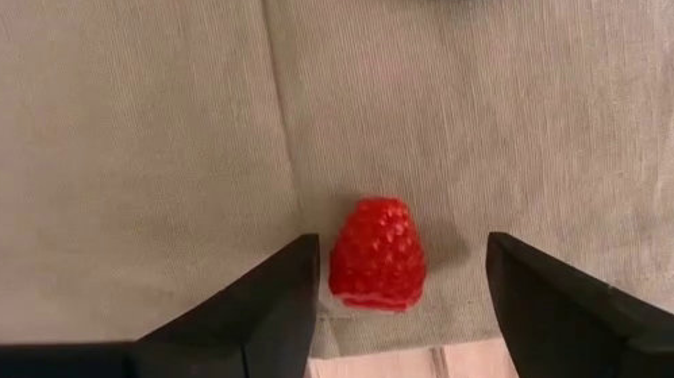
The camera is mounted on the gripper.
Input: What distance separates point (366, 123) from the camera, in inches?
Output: 4.4 in
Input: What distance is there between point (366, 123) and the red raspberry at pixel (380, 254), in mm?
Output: 34 mm
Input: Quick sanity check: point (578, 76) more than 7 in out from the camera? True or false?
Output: false
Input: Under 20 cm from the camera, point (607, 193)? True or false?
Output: true
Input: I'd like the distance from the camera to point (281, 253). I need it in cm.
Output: 9.4 cm
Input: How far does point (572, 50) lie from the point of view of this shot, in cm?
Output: 10.6 cm
